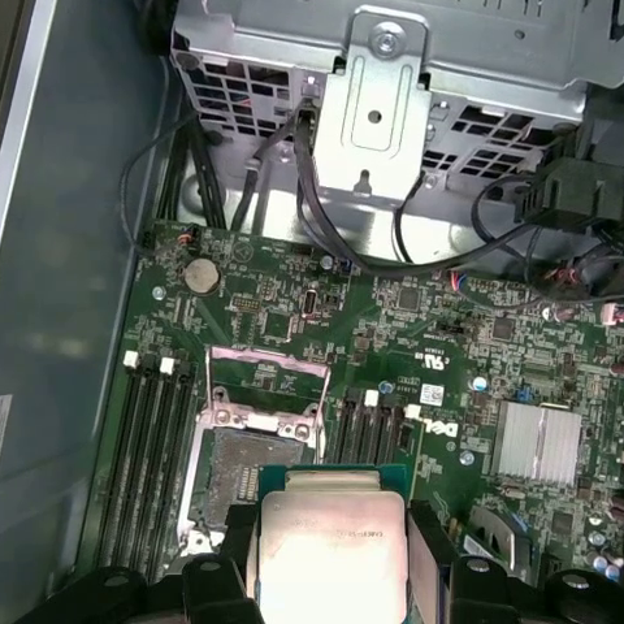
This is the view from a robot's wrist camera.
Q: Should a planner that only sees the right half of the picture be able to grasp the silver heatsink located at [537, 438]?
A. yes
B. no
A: A. yes
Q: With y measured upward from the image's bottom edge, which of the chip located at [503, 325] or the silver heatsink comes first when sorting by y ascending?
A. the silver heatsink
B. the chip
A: A. the silver heatsink
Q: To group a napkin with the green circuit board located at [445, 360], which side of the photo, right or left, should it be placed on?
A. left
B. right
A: B. right
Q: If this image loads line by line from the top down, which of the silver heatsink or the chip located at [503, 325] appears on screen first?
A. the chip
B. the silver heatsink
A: A. the chip
